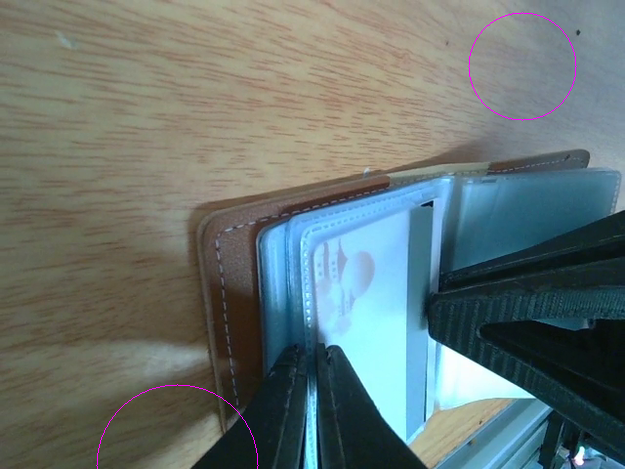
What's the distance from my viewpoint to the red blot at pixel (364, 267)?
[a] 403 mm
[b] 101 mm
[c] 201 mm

b

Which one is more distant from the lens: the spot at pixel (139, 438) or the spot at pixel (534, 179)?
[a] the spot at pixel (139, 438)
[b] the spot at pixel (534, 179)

b

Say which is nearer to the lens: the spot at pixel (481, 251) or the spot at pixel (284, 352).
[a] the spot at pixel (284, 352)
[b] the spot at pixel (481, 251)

a

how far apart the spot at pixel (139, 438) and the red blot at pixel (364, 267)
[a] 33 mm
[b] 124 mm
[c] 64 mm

c

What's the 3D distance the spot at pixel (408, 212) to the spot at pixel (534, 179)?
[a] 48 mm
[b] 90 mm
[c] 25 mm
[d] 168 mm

a

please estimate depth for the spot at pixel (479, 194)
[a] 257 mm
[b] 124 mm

b

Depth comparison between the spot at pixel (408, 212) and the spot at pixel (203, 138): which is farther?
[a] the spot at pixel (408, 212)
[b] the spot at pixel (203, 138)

a

